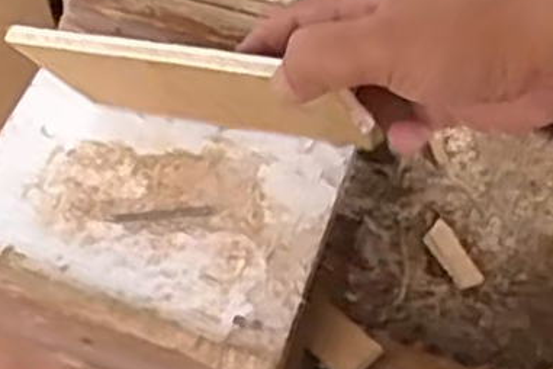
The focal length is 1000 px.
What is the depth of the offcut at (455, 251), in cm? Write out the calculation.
Opposite edges: (433, 221), (478, 288)
Real size ≈ 6.4 cm
Apparent size = √((478 − 433)² + (288 − 221)²) = 81 px
Distance from the camera = focal length × real size ÷ apparent size = 1000 × 6.4 ÷ 81 = 79.0 cm
